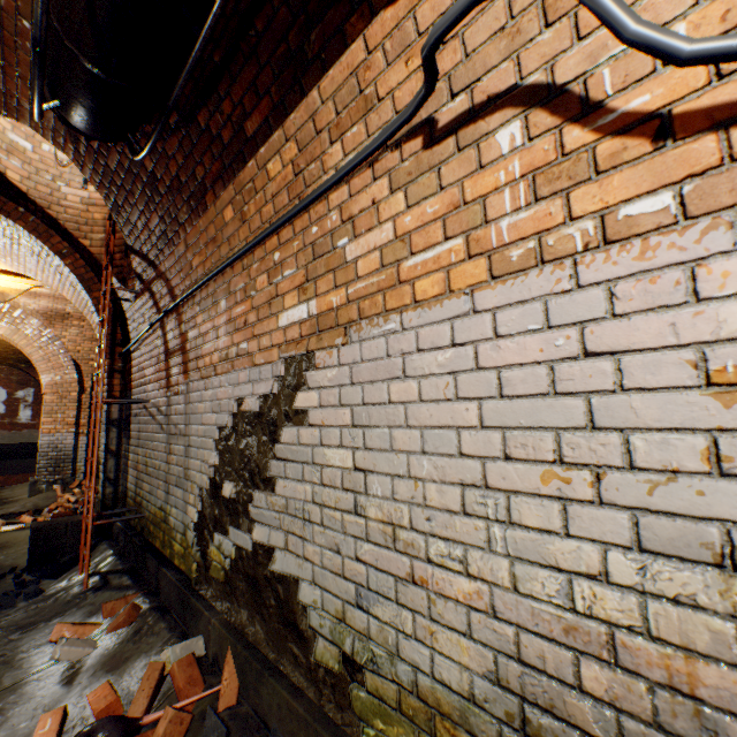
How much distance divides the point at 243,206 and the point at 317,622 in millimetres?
2362

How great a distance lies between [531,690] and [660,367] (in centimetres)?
92

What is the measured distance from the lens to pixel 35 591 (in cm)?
378

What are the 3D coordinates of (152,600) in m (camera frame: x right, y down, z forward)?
(-1.78, 1.92, 3.04)

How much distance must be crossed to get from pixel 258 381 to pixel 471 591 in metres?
1.60

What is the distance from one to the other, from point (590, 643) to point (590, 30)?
1561 millimetres

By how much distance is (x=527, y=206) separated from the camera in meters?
1.08

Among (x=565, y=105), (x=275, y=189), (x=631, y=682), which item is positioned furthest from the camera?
(x=275, y=189)

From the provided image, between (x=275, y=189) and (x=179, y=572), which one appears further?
(x=179, y=572)

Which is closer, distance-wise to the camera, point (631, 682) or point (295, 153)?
point (631, 682)

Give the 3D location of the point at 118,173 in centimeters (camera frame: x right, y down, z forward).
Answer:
(-223, -174, 329)

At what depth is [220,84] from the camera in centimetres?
210

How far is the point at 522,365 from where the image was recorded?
1080 mm

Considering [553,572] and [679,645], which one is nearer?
[679,645]

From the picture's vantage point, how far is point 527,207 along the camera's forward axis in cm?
108

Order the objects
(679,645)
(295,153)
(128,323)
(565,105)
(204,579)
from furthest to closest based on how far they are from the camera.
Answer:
(128,323) → (204,579) → (295,153) → (565,105) → (679,645)

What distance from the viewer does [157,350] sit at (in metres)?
4.04

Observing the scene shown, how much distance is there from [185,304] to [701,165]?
344 cm

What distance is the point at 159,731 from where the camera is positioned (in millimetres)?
1788

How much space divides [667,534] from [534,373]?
0.47 metres

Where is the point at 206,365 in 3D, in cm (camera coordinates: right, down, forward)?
(-129, -2, 295)

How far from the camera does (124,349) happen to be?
4.90 meters

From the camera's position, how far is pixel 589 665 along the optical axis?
0.91 m
